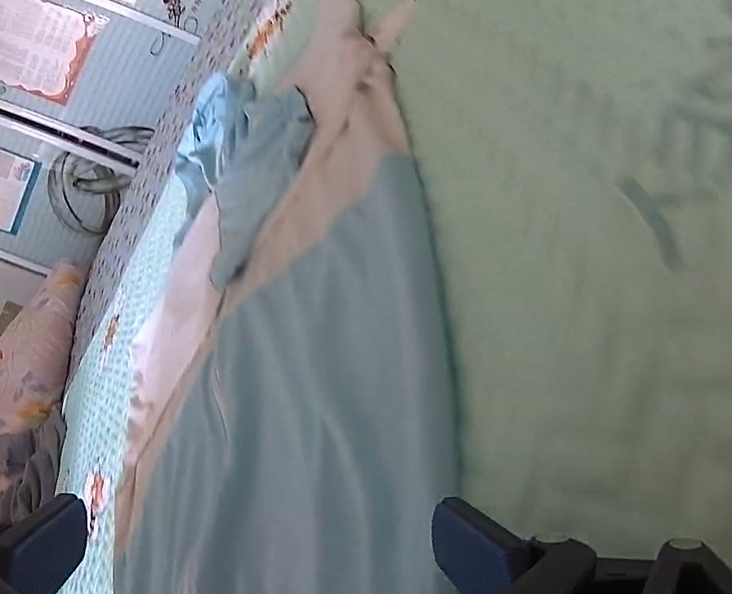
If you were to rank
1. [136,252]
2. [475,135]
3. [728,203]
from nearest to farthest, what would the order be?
1. [728,203]
2. [475,135]
3. [136,252]

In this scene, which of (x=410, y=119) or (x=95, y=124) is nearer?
(x=410, y=119)

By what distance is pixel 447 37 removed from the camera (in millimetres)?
322

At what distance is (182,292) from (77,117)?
229.5cm

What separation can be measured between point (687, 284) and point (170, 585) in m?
0.365

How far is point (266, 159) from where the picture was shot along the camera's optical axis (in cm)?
48.8

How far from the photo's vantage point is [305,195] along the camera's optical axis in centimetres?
40.6

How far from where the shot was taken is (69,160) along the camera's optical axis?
8.204ft

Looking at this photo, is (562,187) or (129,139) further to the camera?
(129,139)

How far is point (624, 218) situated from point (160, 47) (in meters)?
2.556

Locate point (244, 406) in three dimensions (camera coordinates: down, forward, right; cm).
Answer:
(6.7, 36.5, -7.4)

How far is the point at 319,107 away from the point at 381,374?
257 millimetres

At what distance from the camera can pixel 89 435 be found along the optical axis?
0.867 meters

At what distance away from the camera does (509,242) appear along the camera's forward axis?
22.5 centimetres

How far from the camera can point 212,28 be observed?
4.657 ft

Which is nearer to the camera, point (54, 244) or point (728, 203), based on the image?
point (728, 203)

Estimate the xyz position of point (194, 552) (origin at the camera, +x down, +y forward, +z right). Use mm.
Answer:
(150, 326, -98)

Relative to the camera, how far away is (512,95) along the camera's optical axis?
0.254m

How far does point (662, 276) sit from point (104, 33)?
8.569 feet

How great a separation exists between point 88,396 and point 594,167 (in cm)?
101.2

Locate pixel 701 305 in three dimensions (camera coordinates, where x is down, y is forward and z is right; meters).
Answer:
(0.000, 0.148, 0.091)

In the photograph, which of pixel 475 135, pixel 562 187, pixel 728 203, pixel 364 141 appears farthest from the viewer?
pixel 364 141

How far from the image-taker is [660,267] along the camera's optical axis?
16.3 cm
